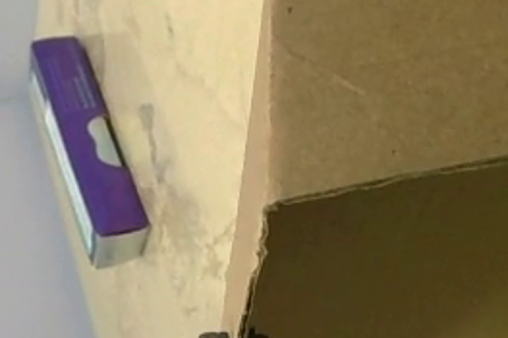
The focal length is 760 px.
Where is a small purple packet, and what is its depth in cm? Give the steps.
Location: (103, 196)
Edge pixels: (56, 159), (115, 139)
Size in the image = √((115 - 56)² + (159 - 139)²) = 62 px
Real size ≈ 4.7 cm
Depth = focal length · real size / size in the image = 760 · 4.7 / 62 = 57.6 cm
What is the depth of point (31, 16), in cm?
76.5
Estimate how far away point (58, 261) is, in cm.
85.1
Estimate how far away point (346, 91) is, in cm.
9.5
